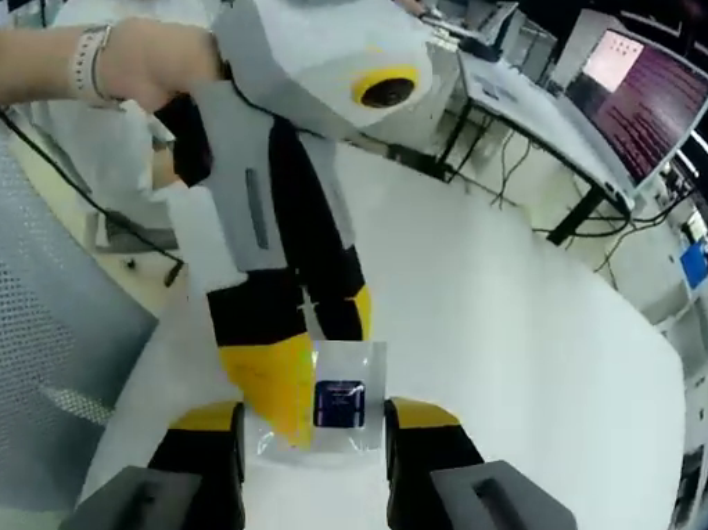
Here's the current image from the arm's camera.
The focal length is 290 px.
* **range offset point x=427, y=183 behind point x=309, y=116:** 8.6 inches.
* **nearer item, point x=273, y=206 vs point x=484, y=399:** Point x=273, y=206.
* **depth to point x=380, y=227:** 10.3 inches.
